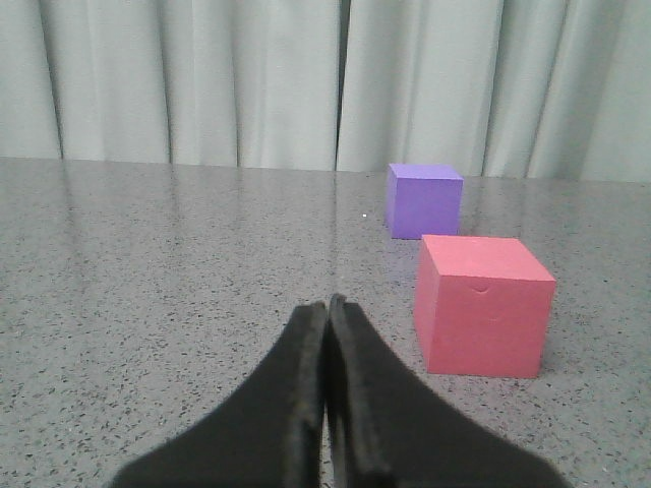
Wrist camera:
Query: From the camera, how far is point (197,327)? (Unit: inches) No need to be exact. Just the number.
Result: 12
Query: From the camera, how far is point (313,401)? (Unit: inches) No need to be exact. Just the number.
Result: 3
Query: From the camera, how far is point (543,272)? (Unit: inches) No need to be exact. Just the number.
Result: 10
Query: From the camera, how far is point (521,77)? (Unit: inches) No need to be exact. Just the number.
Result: 27
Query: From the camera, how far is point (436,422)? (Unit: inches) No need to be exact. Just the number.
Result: 3
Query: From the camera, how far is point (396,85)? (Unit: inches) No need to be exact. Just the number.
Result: 28
